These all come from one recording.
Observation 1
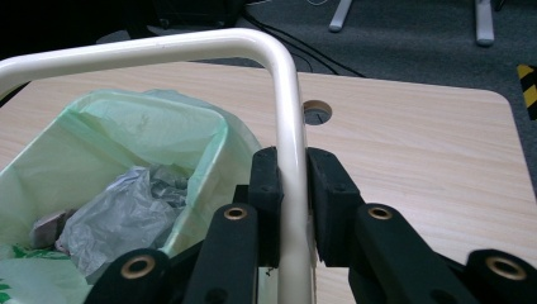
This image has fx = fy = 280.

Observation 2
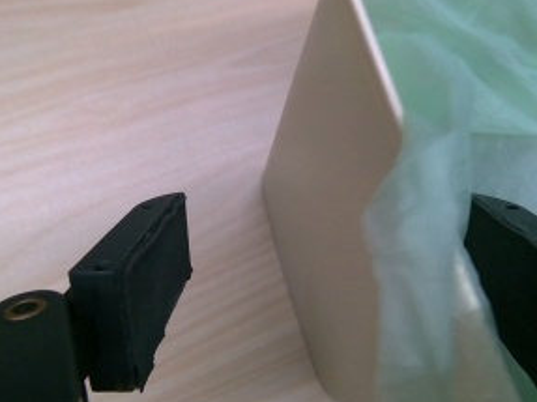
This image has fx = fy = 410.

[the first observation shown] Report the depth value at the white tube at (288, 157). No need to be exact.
about 0.09m

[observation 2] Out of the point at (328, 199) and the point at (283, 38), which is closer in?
the point at (328, 199)

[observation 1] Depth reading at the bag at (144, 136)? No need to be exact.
about 0.22m

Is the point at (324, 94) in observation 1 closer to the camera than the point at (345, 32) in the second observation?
no

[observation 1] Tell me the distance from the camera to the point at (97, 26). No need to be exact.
about 1.48m

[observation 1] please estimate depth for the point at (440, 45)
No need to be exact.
about 1.43m

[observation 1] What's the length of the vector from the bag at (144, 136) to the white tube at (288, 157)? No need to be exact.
about 0.17m

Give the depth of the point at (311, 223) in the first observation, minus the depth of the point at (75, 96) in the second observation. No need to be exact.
-0.13m

